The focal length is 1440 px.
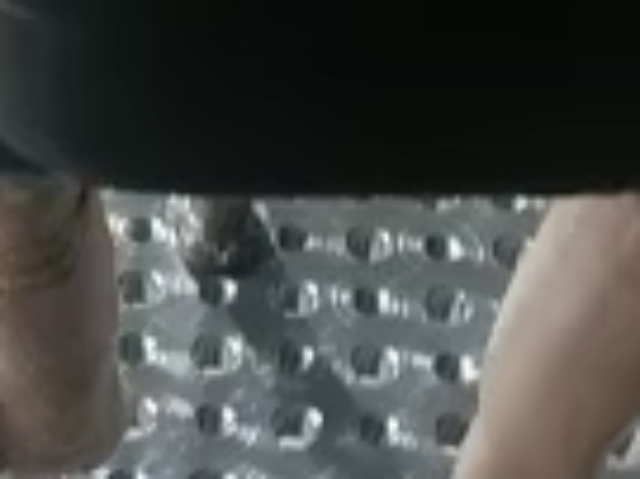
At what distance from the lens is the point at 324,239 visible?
0.272 metres

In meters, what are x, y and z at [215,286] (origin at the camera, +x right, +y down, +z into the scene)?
(-0.019, 0.009, 0.261)

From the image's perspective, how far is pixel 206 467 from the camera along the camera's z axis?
23.5 centimetres

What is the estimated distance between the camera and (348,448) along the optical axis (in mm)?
241

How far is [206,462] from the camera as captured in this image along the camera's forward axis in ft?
0.772

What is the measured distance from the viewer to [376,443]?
243 mm

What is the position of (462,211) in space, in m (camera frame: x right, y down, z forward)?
(0.027, -0.005, 0.281)

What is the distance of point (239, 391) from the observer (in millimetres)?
246

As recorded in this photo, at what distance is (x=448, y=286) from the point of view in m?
0.268

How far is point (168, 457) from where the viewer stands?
0.770 ft

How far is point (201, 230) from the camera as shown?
0.857ft
